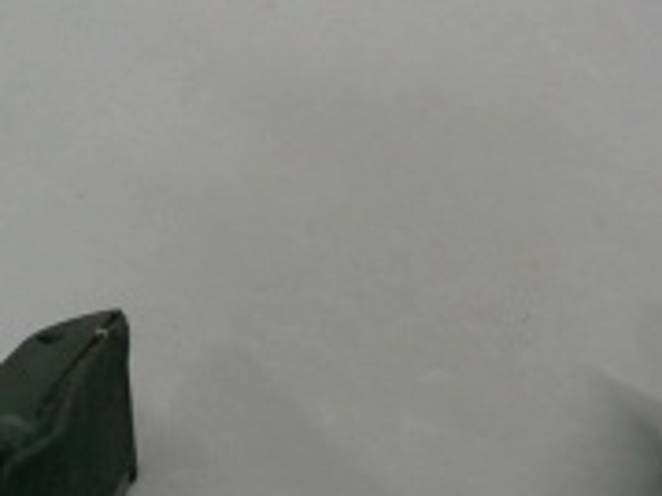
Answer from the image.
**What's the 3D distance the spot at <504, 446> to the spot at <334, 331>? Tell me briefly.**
Close to 3.1 cm.

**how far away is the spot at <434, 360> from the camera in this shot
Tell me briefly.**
It's about 12.2 cm away.

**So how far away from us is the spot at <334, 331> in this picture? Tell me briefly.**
The camera is 12.5 cm from the spot at <334, 331>.

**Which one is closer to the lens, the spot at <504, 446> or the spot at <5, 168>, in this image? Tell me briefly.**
The spot at <504, 446> is nearer the lens.

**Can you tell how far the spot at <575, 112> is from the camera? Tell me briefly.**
14.6 cm, roughly.

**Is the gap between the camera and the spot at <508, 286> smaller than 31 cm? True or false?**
true

